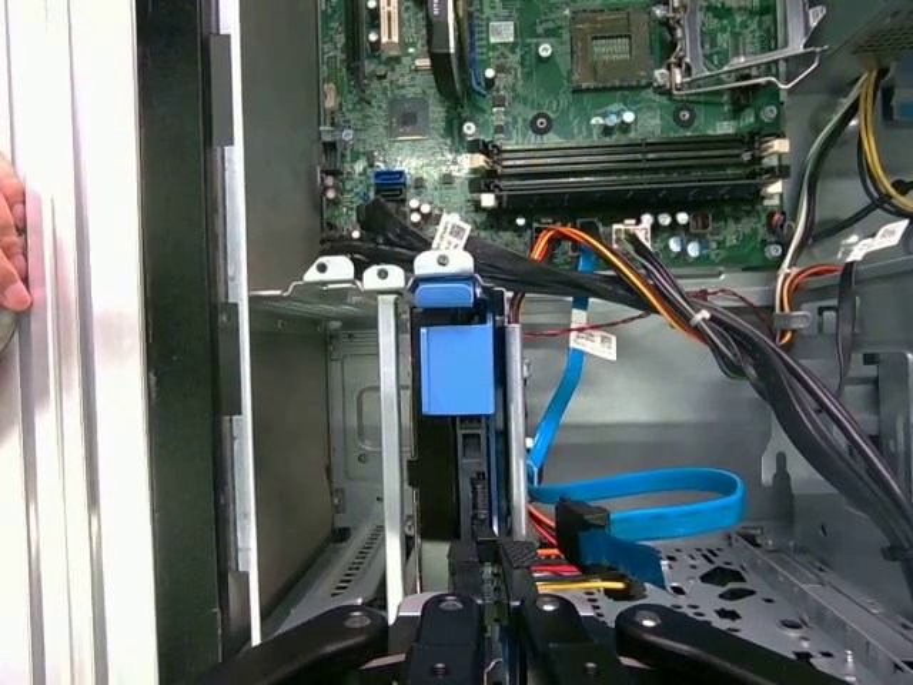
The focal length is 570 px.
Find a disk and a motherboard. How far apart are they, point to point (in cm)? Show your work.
Disk: pixel (480, 491), depth ~ 17.1 cm
Motherboard: pixel (612, 86), depth ~ 29.9 cm
Gap across the image ~ 19.8 cm
Depth gap = 29.9 - 17.1 = 12.8 cm
Total distance = sqrt(gap across the image**2 + depth gap**2) = sqrt(19.8**2 + 12.8**2) = 23.6 cm
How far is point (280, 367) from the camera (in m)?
0.241
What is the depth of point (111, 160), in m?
0.342
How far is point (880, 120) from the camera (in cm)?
30.0
